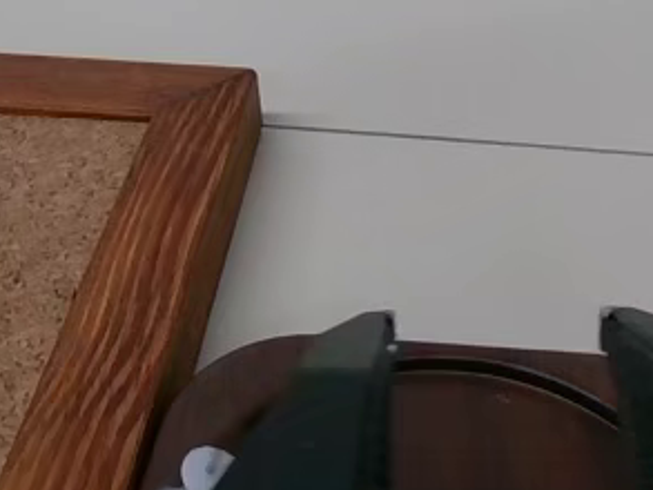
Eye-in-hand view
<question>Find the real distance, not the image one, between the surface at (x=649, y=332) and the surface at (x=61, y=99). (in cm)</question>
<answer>14.1 cm.</answer>
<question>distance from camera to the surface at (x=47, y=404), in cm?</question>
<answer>13.6 cm.</answer>
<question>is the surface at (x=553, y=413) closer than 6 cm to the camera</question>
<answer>No.</answer>
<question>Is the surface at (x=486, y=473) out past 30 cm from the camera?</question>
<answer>No.</answer>
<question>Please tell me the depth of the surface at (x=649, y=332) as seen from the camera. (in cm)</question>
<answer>8.5 cm.</answer>
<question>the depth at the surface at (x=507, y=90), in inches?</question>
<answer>8.4 in.</answer>
